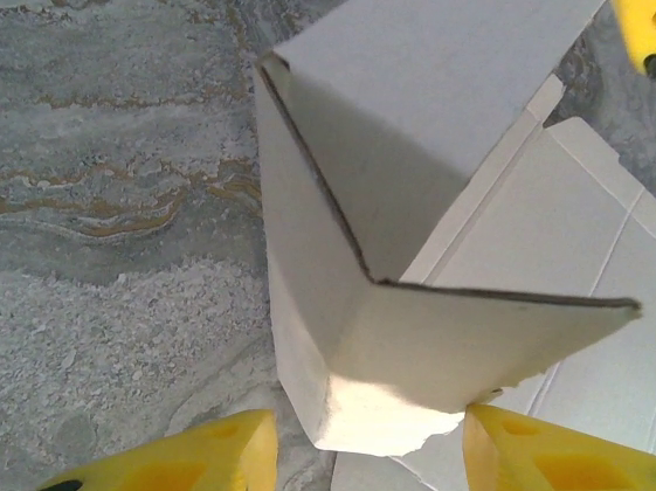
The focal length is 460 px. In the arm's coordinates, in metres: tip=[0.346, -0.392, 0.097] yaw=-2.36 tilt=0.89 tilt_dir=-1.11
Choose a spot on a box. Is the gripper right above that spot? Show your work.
Box: at (449, 119)
Going straight down, the gripper lands at: (287, 437)
Gap right in the picture: about -0.012 m, ignoring height (the point only appears right of the landing spot because of the viewpoint)
Gap up in the picture: about 0.033 m
Picture right, in the arm's axes = (cos(yaw), sin(yaw)) = (cos(-2.36), sin(-2.36)) = (-0.710, -0.704)
Picture up, in the arm's axes = (-sin(yaw), cos(yaw)) = (0.704, -0.710)
Move = gap right * picture right + gap up * picture up = -0.012 * (-0.710, -0.704) + 0.033 * (0.704, -0.710) = (0.032, -0.015) m
New position = tip + move = (0.346, -0.392) + (0.032, -0.015) = (0.378, -0.407) m
Length of the move = sqrt(0.032^2 + (-0.015)^2) = 0.035 m
Lined up (within 0.02 m)? 0.035 >= 0.02, so no
